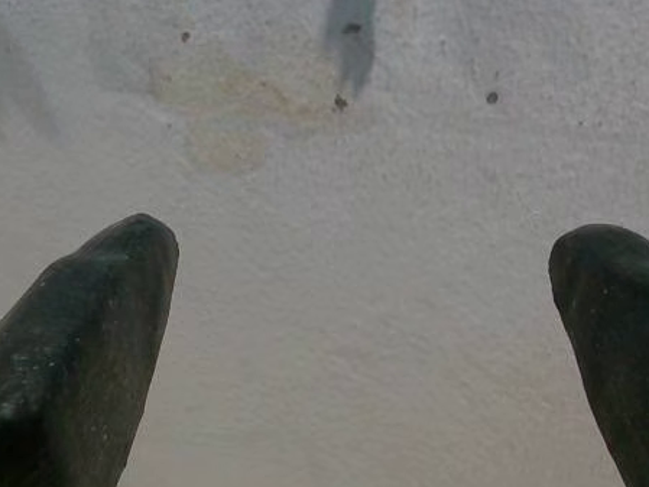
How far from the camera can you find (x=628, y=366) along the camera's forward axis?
8.0 cm

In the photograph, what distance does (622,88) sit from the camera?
0.172 metres

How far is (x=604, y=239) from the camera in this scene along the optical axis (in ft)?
0.307

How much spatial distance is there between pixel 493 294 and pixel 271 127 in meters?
0.104

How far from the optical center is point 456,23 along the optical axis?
180mm

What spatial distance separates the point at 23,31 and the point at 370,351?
0.671 ft

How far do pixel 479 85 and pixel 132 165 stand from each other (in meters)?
0.154

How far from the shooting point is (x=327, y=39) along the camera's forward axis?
7.81 inches

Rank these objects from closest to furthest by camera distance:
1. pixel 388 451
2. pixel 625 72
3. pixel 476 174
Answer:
pixel 625 72 < pixel 476 174 < pixel 388 451

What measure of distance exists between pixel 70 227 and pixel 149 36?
115 millimetres

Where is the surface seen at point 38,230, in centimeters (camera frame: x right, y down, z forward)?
(-14.9, -0.7, 30.1)

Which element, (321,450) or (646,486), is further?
(321,450)

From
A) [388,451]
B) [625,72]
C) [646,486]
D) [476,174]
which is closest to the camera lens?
[646,486]

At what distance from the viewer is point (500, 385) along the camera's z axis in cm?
23.5

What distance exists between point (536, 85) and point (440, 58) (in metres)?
0.031

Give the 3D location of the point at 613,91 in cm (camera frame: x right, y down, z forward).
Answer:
(8.6, -4.5, 17.3)

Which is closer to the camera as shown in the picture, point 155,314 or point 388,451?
point 155,314

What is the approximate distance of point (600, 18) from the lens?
0.542ft

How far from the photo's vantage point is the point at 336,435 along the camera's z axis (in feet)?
0.936

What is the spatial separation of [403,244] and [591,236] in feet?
0.421

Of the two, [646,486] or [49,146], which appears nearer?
[646,486]

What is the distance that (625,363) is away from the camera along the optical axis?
0.081 meters

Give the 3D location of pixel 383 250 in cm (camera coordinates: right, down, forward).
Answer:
(2.3, 0.2, 22.8)
